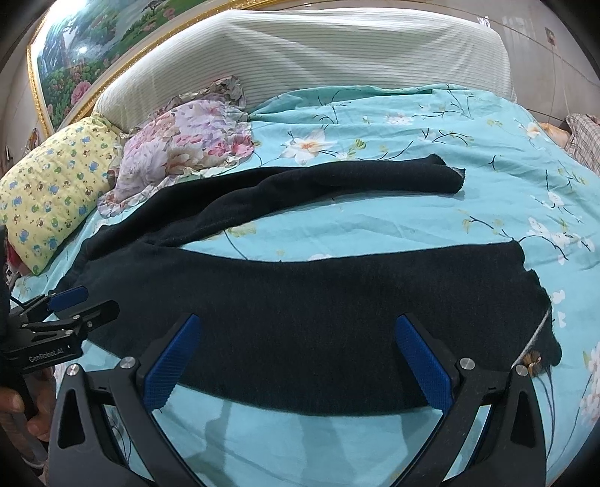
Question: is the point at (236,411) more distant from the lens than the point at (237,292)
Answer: No.

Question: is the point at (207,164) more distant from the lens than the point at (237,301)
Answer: Yes.

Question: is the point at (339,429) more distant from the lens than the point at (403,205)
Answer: No.

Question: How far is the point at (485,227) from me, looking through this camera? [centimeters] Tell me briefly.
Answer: It's 15.9 centimetres away.

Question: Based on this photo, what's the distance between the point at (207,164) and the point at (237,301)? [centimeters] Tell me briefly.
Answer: roughly 37.4 centimetres

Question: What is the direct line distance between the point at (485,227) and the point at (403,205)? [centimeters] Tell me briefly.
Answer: 9.0 centimetres or so.

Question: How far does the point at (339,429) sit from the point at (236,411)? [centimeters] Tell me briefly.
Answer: Best guess: 7.0 centimetres.

